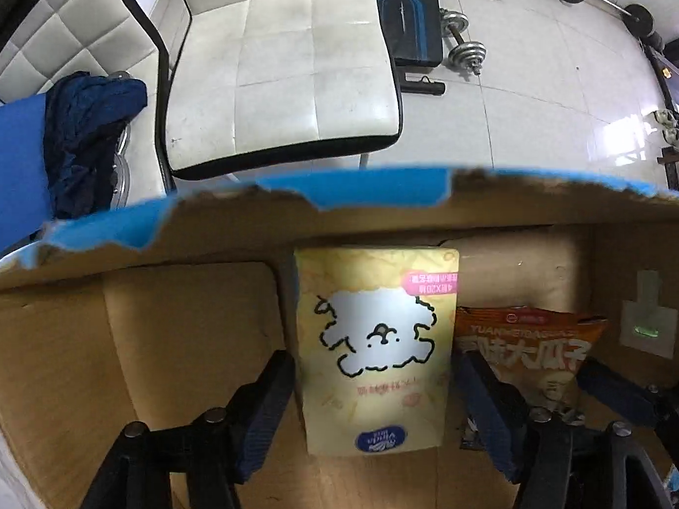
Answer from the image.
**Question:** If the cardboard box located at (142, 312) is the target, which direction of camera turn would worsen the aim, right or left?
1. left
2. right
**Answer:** 2

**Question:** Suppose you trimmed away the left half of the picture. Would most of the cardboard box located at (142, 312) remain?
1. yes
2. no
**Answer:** 2

